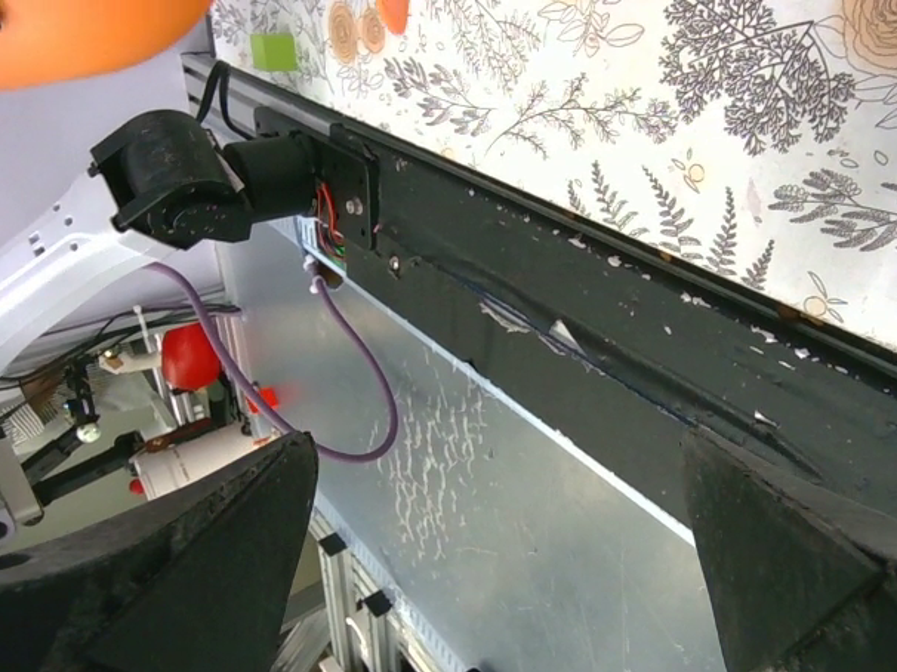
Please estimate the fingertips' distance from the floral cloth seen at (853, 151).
0.168 m
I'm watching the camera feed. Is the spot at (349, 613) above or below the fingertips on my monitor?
below
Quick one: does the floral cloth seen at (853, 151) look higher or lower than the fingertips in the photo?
higher
